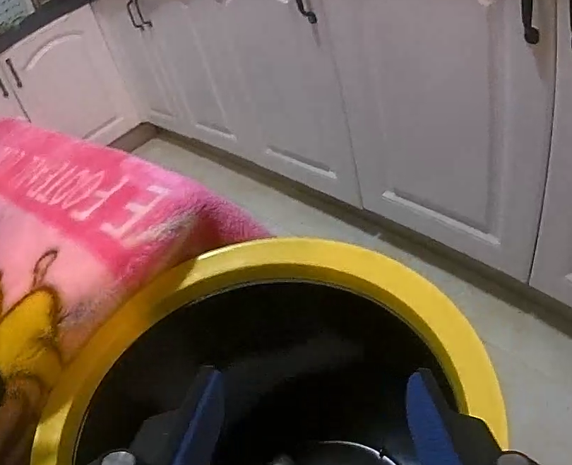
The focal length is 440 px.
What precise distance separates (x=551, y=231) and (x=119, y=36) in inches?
58.68

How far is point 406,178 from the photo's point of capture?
776 mm

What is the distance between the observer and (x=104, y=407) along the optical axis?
0.26 meters

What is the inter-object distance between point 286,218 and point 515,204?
63.1 centimetres

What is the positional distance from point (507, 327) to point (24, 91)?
170.6cm

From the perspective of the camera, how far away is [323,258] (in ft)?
0.90

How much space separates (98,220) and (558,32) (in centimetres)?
50.9

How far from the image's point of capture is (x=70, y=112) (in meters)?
1.52

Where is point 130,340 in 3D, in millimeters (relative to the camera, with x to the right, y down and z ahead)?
(-109, 73, 282)

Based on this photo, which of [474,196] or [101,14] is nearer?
[474,196]

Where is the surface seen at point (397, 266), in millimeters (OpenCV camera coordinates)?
(65, 20, 247)

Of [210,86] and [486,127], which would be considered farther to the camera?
[210,86]

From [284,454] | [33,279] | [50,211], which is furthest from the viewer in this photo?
[284,454]

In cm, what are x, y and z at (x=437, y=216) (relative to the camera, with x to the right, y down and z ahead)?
(28.0, -3.3, 77.3)

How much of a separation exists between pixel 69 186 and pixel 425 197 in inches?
24.08

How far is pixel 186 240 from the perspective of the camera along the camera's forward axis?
0.962ft

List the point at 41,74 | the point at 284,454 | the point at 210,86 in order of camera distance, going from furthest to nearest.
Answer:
1. the point at 41,74
2. the point at 210,86
3. the point at 284,454

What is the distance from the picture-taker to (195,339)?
312mm

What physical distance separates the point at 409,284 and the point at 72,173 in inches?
12.72

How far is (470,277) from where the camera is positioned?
0.82 meters

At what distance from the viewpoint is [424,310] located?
22.4cm

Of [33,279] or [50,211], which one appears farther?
[50,211]

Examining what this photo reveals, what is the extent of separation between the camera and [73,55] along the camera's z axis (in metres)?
1.45
